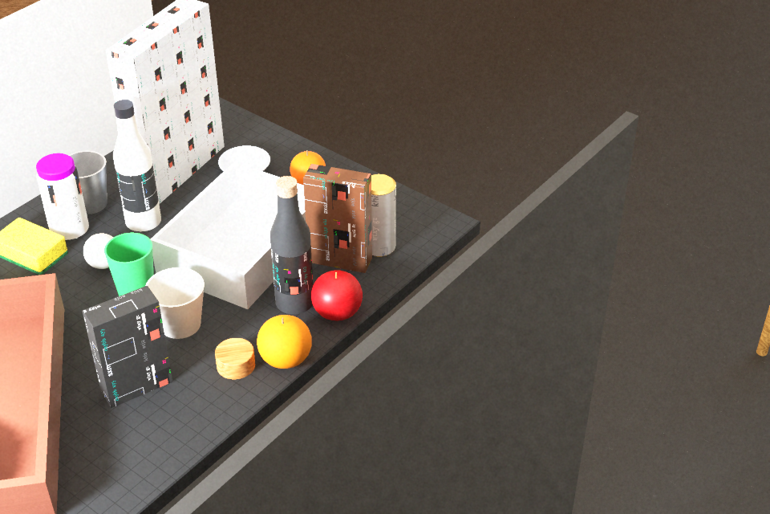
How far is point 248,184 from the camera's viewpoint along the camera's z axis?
1.98m

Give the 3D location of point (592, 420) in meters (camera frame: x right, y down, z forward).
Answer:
(0.513, 0.404, 2.883)

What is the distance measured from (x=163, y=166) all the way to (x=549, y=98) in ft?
7.38

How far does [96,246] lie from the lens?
1.84 meters

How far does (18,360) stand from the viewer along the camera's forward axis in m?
1.72

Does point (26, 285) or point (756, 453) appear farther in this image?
point (756, 453)

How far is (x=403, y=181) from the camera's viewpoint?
3629 millimetres

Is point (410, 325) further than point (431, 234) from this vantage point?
No

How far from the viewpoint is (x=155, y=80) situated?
6.158 feet

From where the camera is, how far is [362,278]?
6.091ft

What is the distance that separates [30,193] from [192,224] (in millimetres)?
476

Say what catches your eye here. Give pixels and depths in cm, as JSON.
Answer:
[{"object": "jar", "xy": [62, 195], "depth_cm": 186.2}, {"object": "sponge", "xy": [31, 246], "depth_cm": 186.0}]

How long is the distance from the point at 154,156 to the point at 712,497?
155.4cm

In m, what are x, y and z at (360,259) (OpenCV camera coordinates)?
(-0.039, 0.003, 1.848)

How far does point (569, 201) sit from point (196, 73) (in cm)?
73.3

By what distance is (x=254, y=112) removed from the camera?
3.92 m

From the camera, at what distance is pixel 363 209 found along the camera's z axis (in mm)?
1780

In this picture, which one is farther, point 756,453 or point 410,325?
point 756,453
